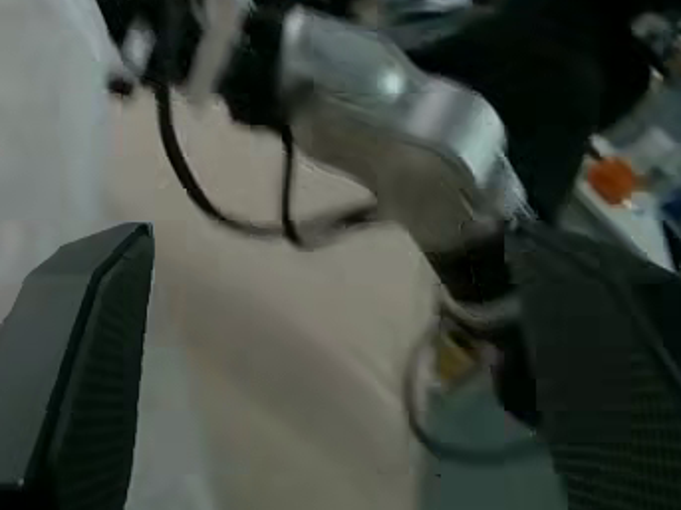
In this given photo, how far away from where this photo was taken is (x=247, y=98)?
0.36m

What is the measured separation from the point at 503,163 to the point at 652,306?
314 millimetres

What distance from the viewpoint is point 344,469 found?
1.318 feet

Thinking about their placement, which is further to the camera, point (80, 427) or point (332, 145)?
point (332, 145)

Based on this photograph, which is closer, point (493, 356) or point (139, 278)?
point (139, 278)

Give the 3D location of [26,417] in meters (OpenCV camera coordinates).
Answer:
(-0.025, 0.013, 0.062)

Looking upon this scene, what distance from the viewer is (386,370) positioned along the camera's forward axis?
0.49 m

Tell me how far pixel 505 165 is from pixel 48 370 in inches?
13.50

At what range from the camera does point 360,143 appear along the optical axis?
367 millimetres

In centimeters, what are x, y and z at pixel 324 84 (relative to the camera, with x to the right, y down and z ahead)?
(-0.8, -7.8, 35.4)

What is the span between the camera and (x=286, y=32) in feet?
1.15

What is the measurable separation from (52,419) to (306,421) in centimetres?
34.8

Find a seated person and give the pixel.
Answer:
(550, 8)

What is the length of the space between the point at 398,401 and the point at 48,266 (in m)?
0.41

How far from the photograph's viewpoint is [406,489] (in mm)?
427

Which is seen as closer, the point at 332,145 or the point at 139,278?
the point at 139,278

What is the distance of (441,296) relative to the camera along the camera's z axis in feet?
1.35

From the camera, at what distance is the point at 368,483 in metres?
0.41
